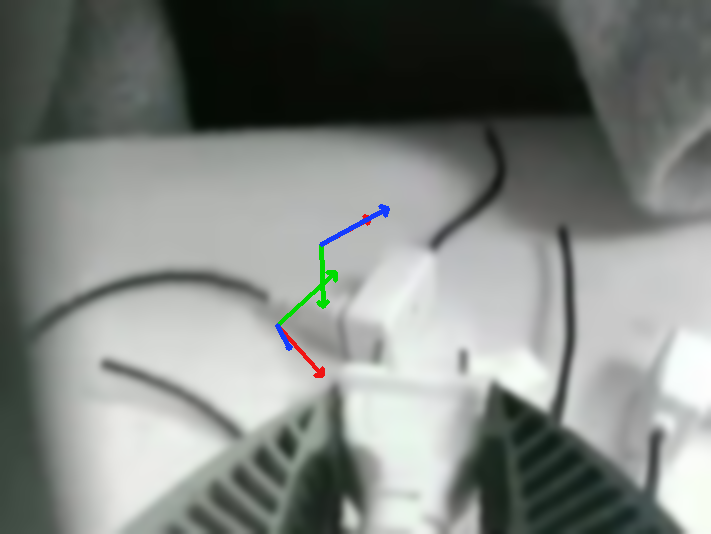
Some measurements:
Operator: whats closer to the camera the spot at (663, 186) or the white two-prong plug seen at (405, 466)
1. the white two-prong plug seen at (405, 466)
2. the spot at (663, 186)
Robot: 1
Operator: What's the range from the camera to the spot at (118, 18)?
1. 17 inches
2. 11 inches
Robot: 1
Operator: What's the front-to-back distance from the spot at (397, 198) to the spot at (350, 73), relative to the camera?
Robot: 3 inches
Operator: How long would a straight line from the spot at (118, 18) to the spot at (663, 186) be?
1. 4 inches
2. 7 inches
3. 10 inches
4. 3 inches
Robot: 3
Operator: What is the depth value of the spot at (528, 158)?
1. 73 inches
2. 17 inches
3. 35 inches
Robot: 2
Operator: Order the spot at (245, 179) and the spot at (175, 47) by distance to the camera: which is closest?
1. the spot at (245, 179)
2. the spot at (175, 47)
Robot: 1
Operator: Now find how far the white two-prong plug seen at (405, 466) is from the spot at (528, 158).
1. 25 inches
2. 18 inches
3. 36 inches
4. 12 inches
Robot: 4
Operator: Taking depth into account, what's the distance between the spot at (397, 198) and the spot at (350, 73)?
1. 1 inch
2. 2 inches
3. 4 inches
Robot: 3
